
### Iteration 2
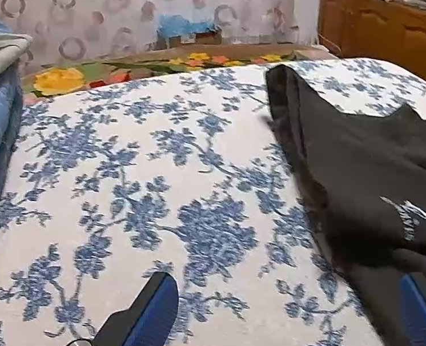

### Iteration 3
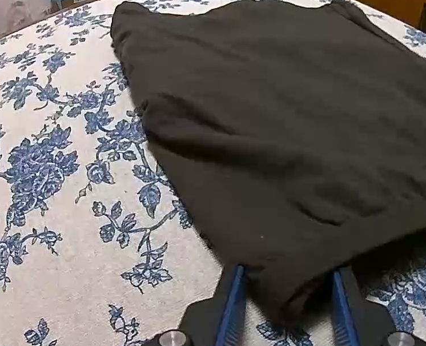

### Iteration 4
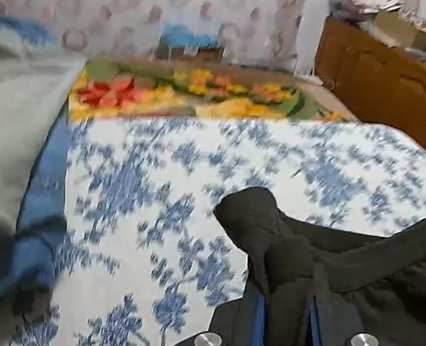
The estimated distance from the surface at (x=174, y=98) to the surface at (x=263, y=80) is 0.466 metres.
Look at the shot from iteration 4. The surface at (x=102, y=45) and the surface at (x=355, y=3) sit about 1.458 metres from each other.
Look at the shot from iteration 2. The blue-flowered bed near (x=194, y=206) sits 0.234 metres from the camera.
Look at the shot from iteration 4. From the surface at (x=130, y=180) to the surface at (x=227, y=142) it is 0.129 metres.
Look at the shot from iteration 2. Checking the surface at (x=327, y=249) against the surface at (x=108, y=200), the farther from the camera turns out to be the surface at (x=108, y=200).
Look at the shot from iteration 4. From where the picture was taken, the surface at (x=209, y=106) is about 1.117 metres away.
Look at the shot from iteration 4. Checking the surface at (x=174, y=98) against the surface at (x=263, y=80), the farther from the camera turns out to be the surface at (x=263, y=80).
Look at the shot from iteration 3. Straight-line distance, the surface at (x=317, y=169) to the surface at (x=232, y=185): 0.036 metres.
